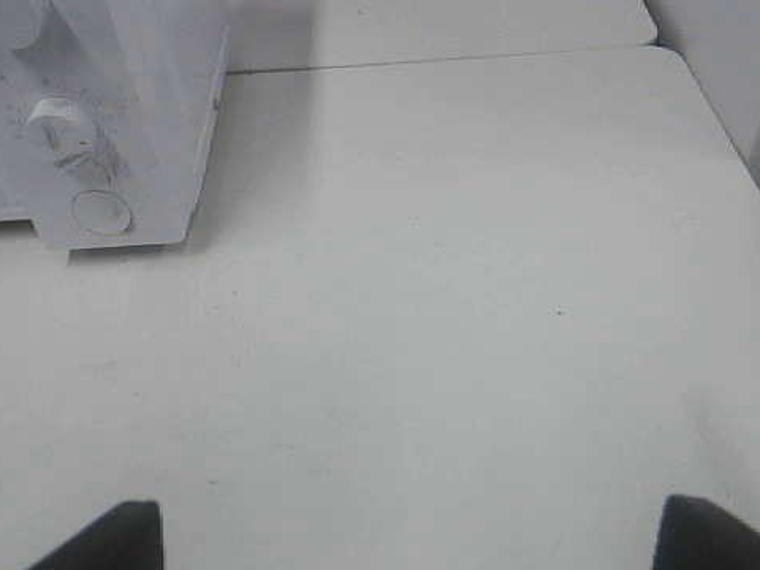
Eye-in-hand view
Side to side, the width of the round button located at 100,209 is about 36 mm.
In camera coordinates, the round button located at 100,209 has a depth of 503 mm.
